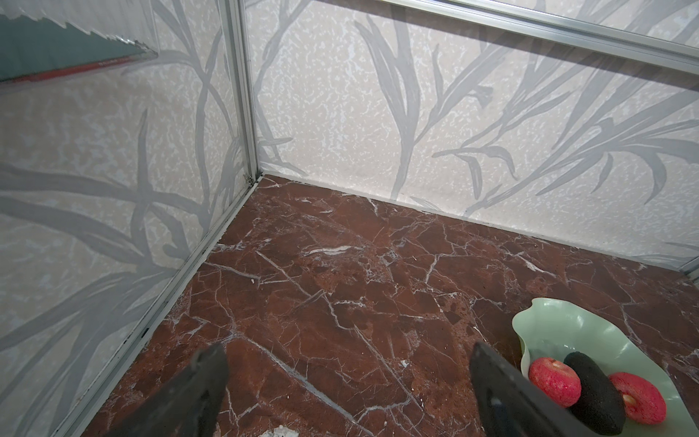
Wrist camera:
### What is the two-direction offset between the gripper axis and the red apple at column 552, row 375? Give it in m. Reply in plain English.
Adjust 0.291 metres to the right and 0.253 metres down.

